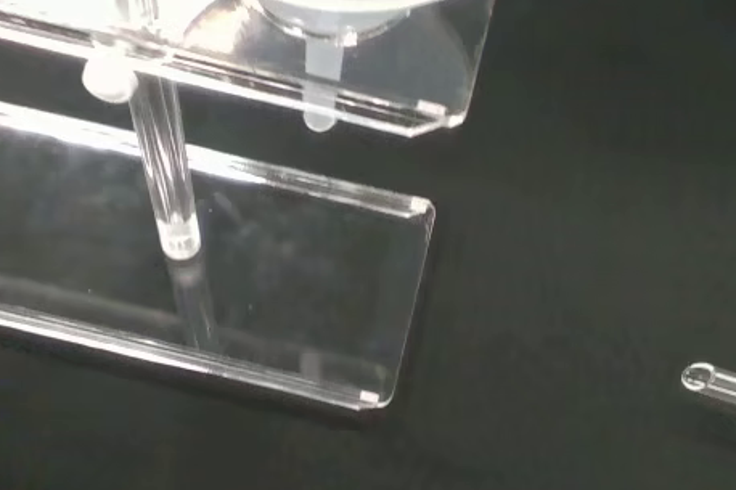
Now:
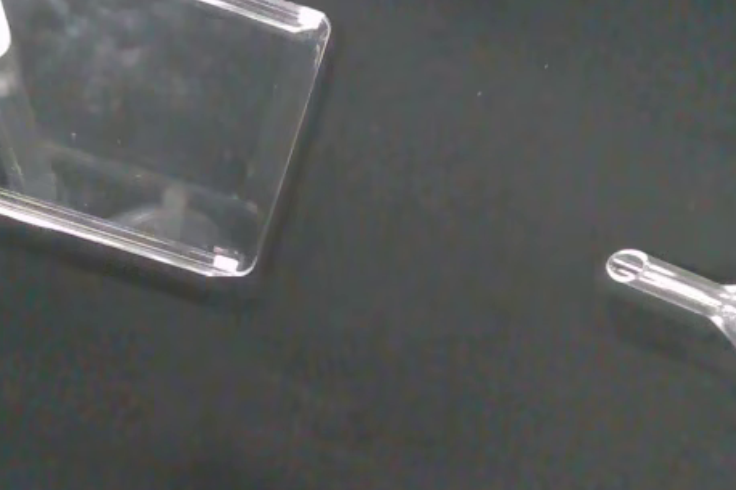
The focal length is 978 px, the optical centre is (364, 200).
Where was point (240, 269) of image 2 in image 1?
[381, 400]
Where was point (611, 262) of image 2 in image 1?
[685, 375]
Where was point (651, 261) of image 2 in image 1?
[718, 371]
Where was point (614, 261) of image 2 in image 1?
[687, 373]
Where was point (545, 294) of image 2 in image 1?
[631, 407]
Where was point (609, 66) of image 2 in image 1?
[664, 219]
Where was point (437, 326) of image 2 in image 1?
[544, 438]
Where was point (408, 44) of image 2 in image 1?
[497, 216]
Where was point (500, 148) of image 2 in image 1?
[580, 291]
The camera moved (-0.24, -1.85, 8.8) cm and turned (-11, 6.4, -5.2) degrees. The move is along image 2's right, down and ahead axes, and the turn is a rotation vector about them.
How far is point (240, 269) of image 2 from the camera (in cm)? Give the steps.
In image 1: (381, 400)
Lens distortion: small
Corrected for the turn = (381, 400) rotated by (11, -6.4, 5.2) degrees = (263, 206)
Parallax in y = 206 - 269 = -63 px
Pixels from centre = 206 - 200 = 6 px
Depth = (focal length × move down - pixels from centre × move ahead) / parallax = (978 × (-1.85) - 6 × 8.8) / (-63) = (-1809.3 - 52.8) / (-63) = -1862.1 / (-63) = 29.6 cm
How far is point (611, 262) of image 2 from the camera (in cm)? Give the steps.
In image 1: (685, 375)
Lens distortion: small
Corrected for the turn = (685, 375) rotated by (11, -6.4, 5.2) degrees = (555, 205)
Parallax in y = 205 - 262 = -57 px
Pixels from centre = 205 - 200 = 5 px
Depth = (focal length × move down - pixels from centre × move ahead) / parallax = (978 × (-1.85) - 5 × 8.8) / (-57) = (-1809.3 - 44) / (-57) = -1853.3 / (-57) = 32.5 cm
